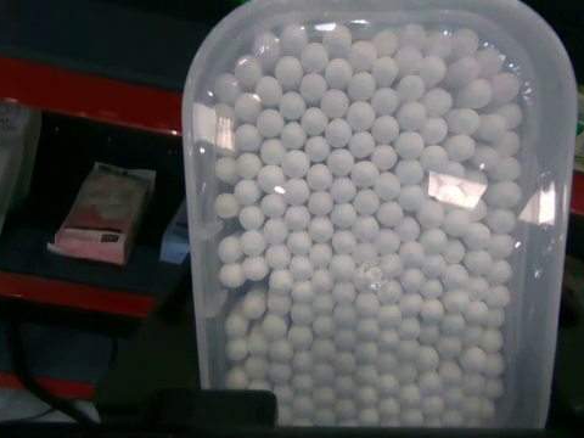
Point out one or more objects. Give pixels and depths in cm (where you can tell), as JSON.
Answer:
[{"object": "pink pack", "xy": [102, 213], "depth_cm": 73.0}, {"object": "held swab box", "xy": [377, 208]}]

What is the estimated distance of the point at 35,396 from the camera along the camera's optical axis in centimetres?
90.1

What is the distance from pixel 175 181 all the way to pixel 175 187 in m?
0.016

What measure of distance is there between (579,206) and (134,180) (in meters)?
0.730

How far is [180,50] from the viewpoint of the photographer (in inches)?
15.66

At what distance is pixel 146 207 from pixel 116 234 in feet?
0.299

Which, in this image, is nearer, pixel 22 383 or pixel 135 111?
pixel 135 111

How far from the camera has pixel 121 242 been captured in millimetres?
693

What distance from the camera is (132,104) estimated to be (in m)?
0.363

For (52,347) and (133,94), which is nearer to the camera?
(133,94)

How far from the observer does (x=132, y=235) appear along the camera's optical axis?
0.724m

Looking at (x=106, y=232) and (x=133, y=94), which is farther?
(x=106, y=232)

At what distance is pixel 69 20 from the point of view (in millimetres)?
402

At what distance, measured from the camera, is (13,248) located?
702 mm

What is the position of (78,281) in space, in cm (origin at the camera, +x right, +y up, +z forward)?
(-34.6, -10.2, 67.3)

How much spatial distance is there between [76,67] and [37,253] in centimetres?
46.1

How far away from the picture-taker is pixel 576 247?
2.757 feet

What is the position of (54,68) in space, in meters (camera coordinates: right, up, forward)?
(-0.204, 0.129, 0.357)
